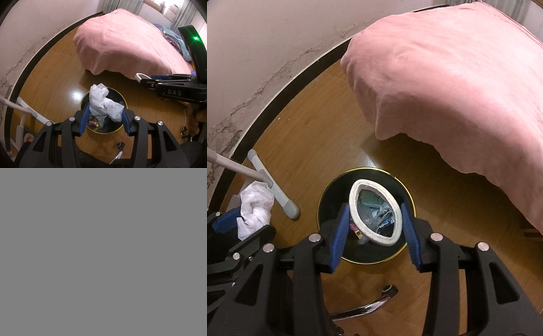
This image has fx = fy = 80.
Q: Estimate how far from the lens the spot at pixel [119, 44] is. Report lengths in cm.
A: 34.8 cm
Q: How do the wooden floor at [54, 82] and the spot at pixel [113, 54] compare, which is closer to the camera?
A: the spot at pixel [113, 54]
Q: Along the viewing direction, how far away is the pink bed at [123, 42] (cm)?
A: 35.3 cm
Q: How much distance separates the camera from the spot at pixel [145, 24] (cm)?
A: 97.1 cm
